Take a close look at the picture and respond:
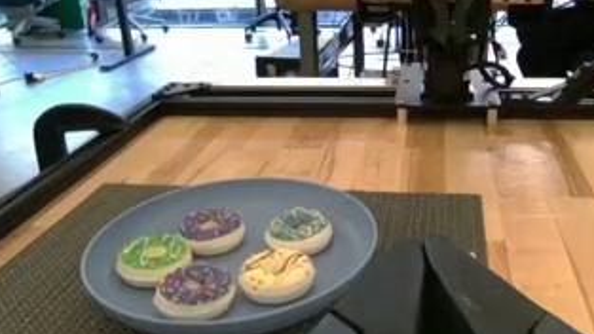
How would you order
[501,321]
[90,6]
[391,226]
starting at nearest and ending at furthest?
1. [501,321]
2. [391,226]
3. [90,6]

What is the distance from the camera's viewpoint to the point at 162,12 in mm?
4288

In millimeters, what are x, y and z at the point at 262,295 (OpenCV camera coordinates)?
(-20, 79, 386)

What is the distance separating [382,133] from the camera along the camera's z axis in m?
0.697

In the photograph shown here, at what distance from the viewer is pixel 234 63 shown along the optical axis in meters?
3.830

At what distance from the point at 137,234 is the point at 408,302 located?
0.414 metres

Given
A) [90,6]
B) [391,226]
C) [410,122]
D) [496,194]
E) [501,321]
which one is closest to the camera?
[501,321]

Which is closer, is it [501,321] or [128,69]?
[501,321]

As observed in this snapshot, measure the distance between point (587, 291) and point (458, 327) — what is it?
0.365 meters

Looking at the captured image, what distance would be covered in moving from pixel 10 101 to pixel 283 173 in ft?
12.286

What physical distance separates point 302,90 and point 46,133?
0.313 m

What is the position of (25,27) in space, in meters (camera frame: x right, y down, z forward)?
(-1.897, -0.987, 4.559)

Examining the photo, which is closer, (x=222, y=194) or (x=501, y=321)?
(x=501, y=321)

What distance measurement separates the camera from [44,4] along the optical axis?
174.11 inches

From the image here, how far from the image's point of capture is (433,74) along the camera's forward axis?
73.2 cm

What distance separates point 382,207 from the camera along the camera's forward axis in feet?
1.725

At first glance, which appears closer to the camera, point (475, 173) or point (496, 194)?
point (496, 194)

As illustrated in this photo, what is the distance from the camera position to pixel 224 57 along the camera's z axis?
4.015 meters

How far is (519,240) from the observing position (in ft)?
1.501

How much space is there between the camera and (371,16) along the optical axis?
60.3cm

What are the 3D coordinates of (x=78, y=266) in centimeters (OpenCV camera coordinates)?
(-15.6, 7.2, 46.7)

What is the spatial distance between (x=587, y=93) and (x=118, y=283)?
1.899 ft

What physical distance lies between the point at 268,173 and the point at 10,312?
26.3 cm
